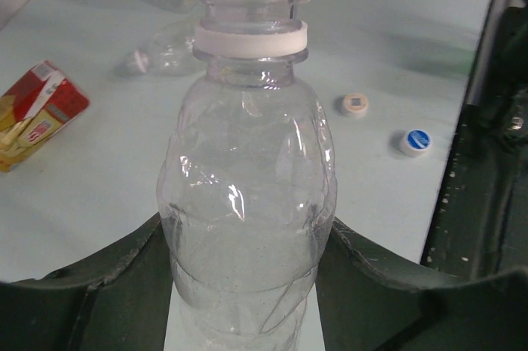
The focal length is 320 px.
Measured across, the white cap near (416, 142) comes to 3.2 centimetres.
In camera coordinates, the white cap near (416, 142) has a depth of 35.6 centimetres.
